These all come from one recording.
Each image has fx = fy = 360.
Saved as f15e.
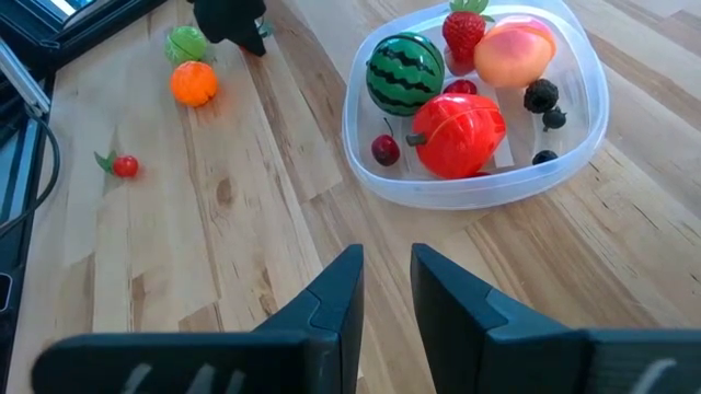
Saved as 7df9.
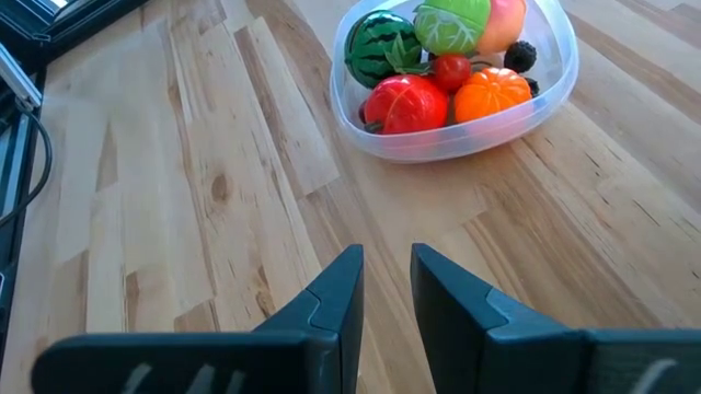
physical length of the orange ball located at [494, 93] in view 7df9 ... 5.2 centimetres
